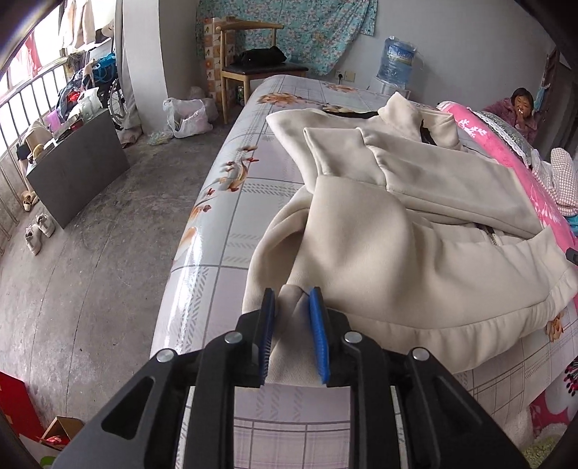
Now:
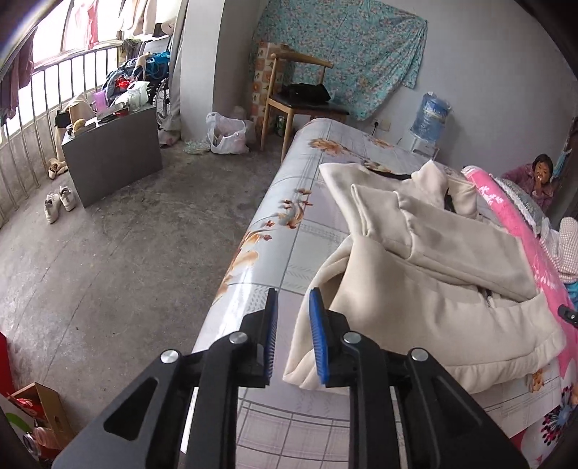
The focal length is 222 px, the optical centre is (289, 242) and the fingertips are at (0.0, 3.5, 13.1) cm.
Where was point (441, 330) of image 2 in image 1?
[443, 279]
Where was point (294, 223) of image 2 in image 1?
[237, 184]
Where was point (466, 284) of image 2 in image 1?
[463, 223]
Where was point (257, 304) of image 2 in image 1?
[196, 289]
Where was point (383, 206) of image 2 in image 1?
[344, 145]
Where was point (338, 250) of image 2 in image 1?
[288, 204]
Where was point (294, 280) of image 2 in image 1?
[237, 253]
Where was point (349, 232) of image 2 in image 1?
[303, 182]
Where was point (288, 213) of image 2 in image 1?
[230, 175]
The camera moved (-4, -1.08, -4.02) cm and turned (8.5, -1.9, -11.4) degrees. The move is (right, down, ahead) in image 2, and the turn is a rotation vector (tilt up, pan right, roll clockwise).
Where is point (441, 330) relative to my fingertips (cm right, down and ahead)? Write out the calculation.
Match in image 1: (443, 279)
Lens distortion: too large to triangulate
Depth by eye ≈ 16.9 cm
Right of the camera ≈ 15.0 cm
Down from the camera ≈ 8.6 cm
From the fingertips = (right, down, depth) − fingertips = (15.0, 8.6, 16.9) − (0.0, 3.5, 13.1) = (15.0, 5.1, 3.8) cm
Between the fingers? no
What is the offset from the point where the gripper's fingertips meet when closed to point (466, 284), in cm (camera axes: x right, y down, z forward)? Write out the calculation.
Match in image 1: (463, 223)
Lens distortion: too large to triangulate
Depth by eye ≈ 21.7 cm
Right of the camera ≈ 23.1 cm
Down from the camera ≈ 5.5 cm
From the fingertips = (right, down, depth) − fingertips = (23.1, 5.5, 21.7) − (0.0, 3.5, 13.1) = (23.1, 2.0, 8.6) cm
Between the fingers? no
